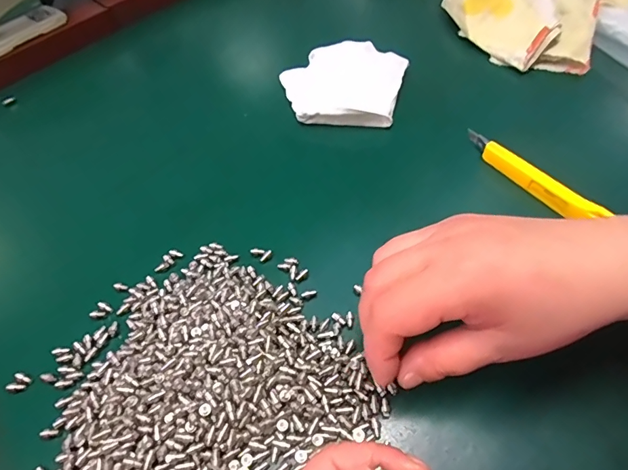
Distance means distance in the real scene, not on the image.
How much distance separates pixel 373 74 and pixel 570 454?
323mm

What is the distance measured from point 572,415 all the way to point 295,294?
0.568 ft

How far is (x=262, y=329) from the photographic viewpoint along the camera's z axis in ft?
0.87

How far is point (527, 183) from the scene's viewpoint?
32.7cm

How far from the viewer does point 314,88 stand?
39.9cm

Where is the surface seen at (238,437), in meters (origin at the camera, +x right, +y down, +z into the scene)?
(-0.041, 0.109, 0.233)

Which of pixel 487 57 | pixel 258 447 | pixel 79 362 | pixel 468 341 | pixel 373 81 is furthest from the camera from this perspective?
pixel 487 57

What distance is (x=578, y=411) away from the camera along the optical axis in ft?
0.78

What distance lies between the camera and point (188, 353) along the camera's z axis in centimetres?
25.6

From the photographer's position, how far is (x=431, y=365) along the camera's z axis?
21.2 cm

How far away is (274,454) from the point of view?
0.23 meters

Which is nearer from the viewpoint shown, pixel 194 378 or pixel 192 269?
pixel 194 378

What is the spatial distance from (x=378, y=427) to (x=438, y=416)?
3.4cm

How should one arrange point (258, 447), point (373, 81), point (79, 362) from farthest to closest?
1. point (373, 81)
2. point (79, 362)
3. point (258, 447)

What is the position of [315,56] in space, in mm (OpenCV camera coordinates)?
(1, -174, 422)

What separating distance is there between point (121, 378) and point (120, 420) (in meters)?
0.03

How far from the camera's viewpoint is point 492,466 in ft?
0.74

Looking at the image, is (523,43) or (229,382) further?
(523,43)

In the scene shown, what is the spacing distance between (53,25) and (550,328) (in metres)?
0.53

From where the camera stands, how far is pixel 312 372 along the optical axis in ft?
0.82

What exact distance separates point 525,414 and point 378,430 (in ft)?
0.27

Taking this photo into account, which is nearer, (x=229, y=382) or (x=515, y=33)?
(x=229, y=382)

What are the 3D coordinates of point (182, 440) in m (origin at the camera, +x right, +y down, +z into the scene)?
(-0.070, 0.109, 0.229)
